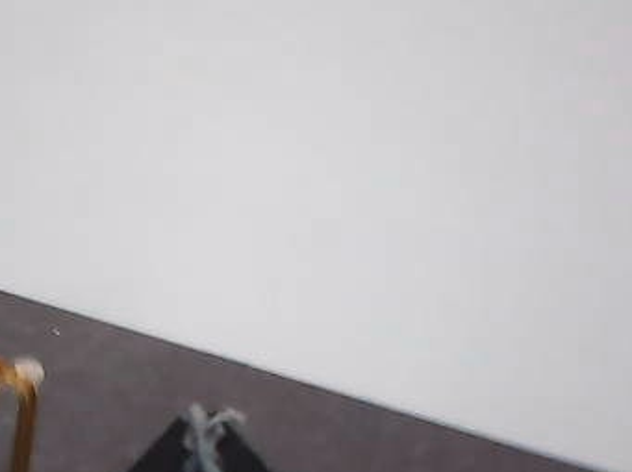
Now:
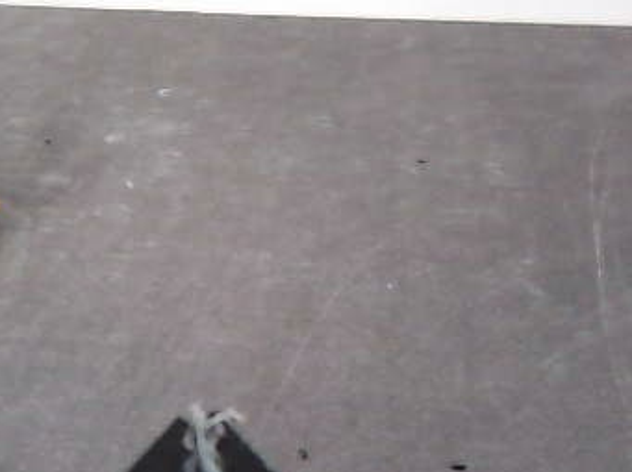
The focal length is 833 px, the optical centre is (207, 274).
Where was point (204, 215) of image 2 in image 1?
out of view
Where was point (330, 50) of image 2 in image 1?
[352, 445]
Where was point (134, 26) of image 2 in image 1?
[196, 373]
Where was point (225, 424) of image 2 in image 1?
on the gripper
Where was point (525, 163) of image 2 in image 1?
out of view
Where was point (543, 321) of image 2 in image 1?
out of view
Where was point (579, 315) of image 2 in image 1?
out of view
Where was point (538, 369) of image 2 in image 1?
out of view
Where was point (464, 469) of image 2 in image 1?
out of view
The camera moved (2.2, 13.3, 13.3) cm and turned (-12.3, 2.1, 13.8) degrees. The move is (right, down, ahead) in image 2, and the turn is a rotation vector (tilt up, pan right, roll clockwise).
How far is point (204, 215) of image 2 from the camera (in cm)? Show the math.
Match in image 1: out of view, so can't triangulate
Estimated depth ≈ 43.3 cm
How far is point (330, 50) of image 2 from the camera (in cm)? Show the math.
Match in image 1: (352, 445)
Lens distortion: small
With the camera's turn undone = (352, 445) rotated by (12.3, -2.1, -13.8) degrees = (333, 230)
Shift in y = 230 − 50 = 180 px
Pixels from centre = 230 − 274 = -44 px
Depth = (focal length × move down − pixels from centre × move ahead) / shift = (833 × 13.3 − (-44) × 13.3) / 180 = (11078.9 − (-585.2)) / 180 = 11664.1 / 180 = 64.8 cm
